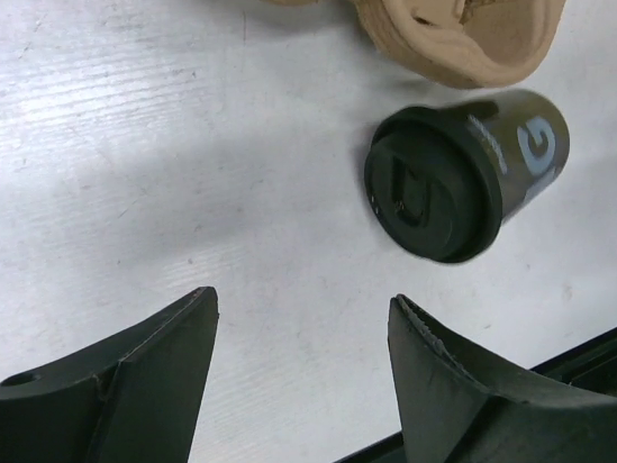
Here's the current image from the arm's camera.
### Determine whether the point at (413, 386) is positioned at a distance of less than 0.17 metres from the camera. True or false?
true

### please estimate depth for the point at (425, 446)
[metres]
0.094

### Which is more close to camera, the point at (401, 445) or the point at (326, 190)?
point at (326, 190)

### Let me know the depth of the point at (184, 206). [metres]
0.244

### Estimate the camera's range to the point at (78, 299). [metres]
0.232

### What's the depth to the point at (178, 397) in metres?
0.110

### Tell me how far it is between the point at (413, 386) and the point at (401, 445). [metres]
0.264

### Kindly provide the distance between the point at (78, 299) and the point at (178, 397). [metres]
0.151

